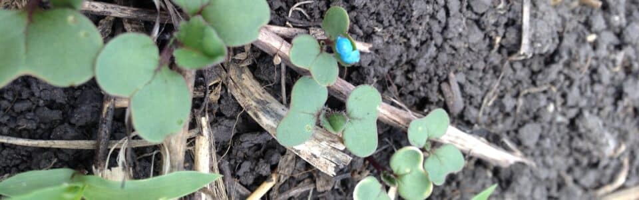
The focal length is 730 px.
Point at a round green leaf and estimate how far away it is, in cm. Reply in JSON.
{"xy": [62, 47], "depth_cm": 11.1}
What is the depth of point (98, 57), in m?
0.111
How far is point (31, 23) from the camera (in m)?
0.112
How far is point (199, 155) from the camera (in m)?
0.138
